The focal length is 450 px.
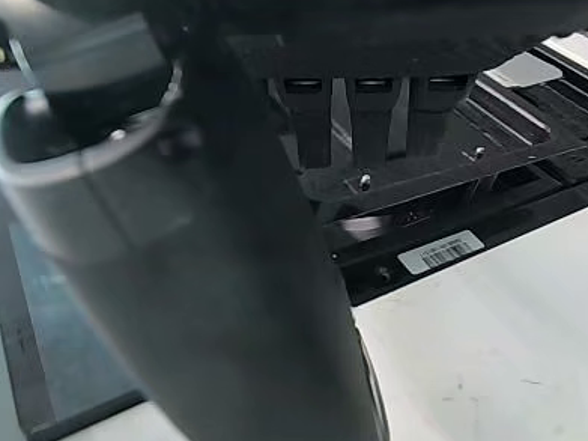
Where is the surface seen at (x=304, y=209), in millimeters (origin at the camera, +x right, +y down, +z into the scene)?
(1, -1, 61)

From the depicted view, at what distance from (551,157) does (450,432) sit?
0.800ft

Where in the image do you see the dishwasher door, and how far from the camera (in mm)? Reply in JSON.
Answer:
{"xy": [575, 354], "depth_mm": 194}

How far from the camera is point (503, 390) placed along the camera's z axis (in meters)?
0.178

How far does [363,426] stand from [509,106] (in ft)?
1.198

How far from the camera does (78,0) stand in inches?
1.93

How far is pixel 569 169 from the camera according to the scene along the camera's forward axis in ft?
1.044

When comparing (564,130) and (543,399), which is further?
(564,130)

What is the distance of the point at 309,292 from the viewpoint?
6.1cm

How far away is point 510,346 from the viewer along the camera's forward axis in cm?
19.4

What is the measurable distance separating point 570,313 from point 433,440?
0.103m

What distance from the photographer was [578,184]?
0.303 metres

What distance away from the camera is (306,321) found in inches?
2.43

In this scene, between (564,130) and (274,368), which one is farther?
(564,130)

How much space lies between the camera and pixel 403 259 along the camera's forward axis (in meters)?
0.234

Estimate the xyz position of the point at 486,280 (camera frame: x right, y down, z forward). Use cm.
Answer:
(9.7, 3.0, 22.2)

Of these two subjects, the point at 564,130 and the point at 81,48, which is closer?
the point at 81,48
